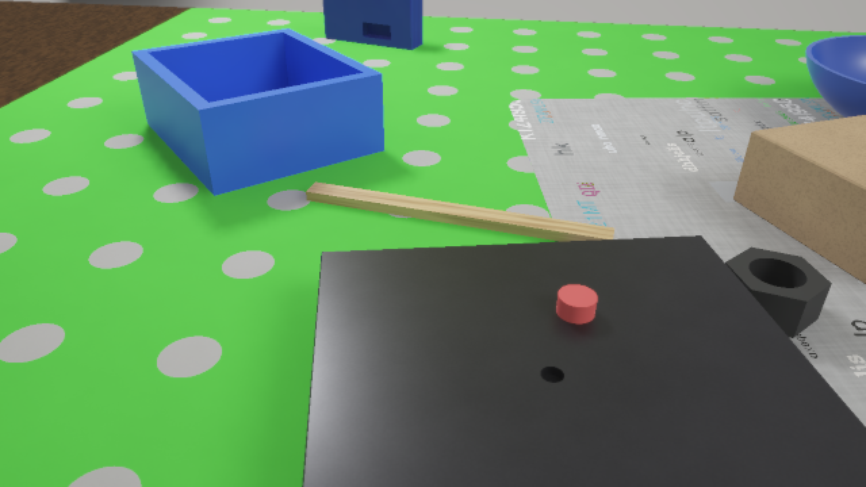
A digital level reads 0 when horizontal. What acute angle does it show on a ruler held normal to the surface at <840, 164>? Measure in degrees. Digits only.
90
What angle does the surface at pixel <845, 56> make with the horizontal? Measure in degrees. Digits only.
60
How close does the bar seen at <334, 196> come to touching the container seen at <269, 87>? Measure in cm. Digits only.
2.5
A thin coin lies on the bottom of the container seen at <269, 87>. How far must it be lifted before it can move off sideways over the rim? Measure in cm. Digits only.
3.8
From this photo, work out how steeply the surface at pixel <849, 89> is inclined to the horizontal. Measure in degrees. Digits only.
67
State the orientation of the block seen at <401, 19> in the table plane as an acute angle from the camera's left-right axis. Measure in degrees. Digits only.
24
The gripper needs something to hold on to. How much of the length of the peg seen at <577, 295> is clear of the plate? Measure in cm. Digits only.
0.7
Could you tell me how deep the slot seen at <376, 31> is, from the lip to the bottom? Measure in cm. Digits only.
1.1
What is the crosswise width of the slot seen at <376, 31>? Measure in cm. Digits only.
1.2
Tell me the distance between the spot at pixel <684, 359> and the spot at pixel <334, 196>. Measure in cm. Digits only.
18.6
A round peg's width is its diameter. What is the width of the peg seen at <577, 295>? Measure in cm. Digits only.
1.3
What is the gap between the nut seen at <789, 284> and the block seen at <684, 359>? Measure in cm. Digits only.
0.5
